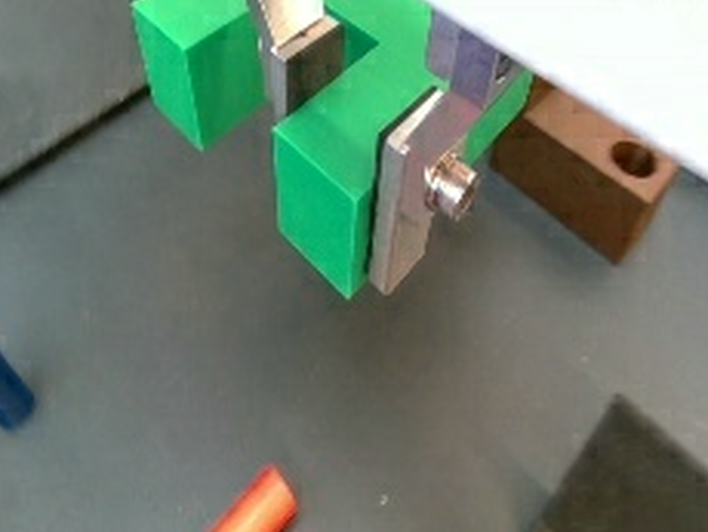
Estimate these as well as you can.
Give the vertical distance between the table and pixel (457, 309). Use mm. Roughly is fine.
0
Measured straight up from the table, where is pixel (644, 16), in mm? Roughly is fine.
139
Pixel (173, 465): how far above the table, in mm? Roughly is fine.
0
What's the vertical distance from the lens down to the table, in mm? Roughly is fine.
171
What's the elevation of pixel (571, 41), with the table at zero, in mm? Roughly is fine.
135
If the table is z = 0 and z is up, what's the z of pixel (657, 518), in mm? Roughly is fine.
25
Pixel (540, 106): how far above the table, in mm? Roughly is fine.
31
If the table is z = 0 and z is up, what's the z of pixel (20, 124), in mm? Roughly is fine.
18
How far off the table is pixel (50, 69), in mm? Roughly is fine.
27
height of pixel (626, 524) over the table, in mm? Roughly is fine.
20
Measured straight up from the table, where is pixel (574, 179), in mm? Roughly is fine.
20
